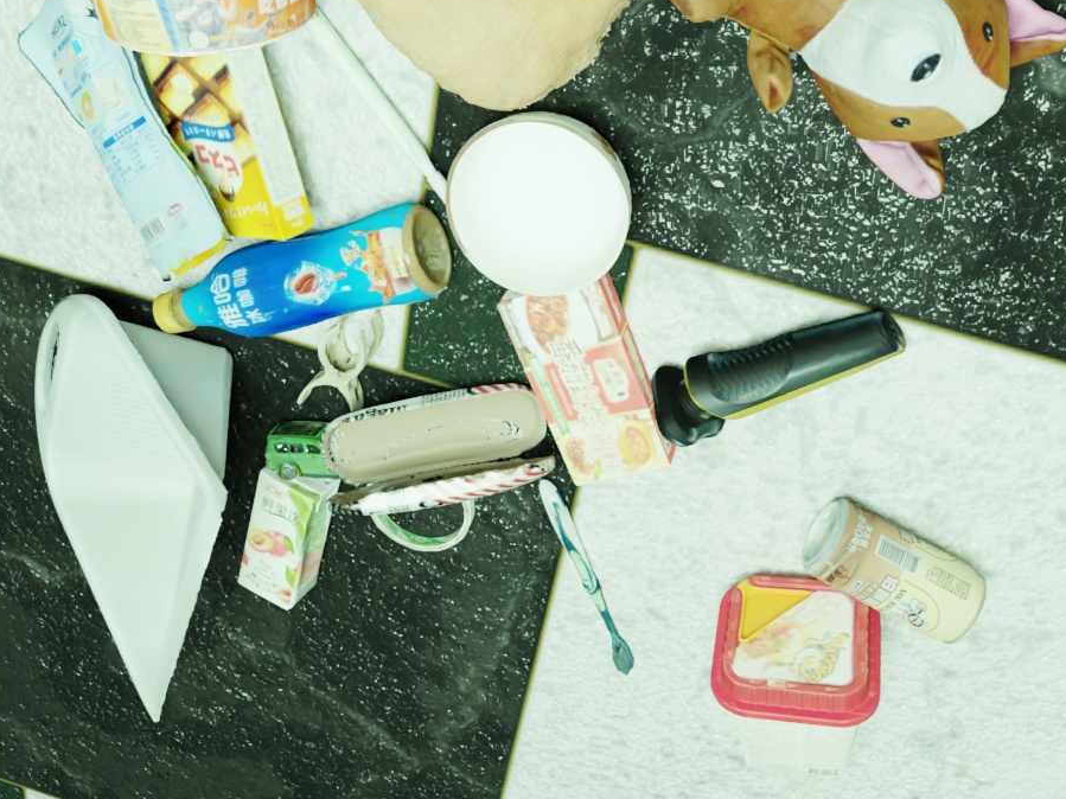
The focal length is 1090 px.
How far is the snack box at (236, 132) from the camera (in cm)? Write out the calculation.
Edges: (199, 55), (260, 239)
Real span ~ 12.5 cm
Apparent span = sqrt((260 - 199)**2 + (239 - 55)**2) = 194 px
Distance from the camera = focal length * real span / apparent span = 1090 * 12.5 / 194 = 70.2 cm
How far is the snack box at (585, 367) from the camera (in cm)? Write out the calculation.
Edges: (555, 295), (621, 476)
Real span ~ 13.4 cm
Apparent span = sqrt((621 - 555)**2 + (476 - 295)**2) = 193 px
Distance from the camera = focal length * real span / apparent span = 1090 * 13.4 / 193 = 75.7 cm
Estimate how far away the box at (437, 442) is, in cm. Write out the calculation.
Edges: (329, 467), (545, 420)
Real span ~ 15.8 cm
Apparent span = sqrt((545 - 329)**2 + (467 - 420)**2) = 221 px
Distance from the camera = focal length * real span / apparent span = 1090 * 15.8 / 221 = 77.9 cm
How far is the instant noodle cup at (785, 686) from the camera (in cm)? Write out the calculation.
Edges: (795, 575), (795, 771)
Real span ~ 14.3 cm
Apparent span = 771 - 575 = 196 px
Distance from the camera = focal length * real span / apparent span = 1090 * 14.3 / 196 = 79.5 cm
